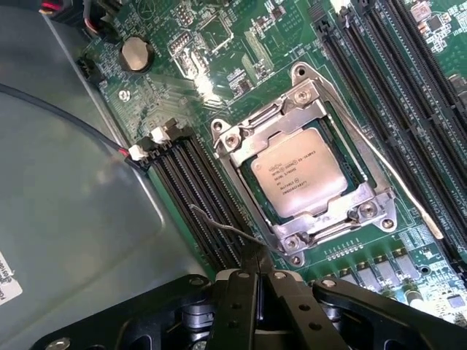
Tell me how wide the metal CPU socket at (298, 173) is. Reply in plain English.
Around 0.043 metres, I'd say.
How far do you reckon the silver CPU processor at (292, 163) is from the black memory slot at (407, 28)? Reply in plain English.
It's about 0.082 metres.
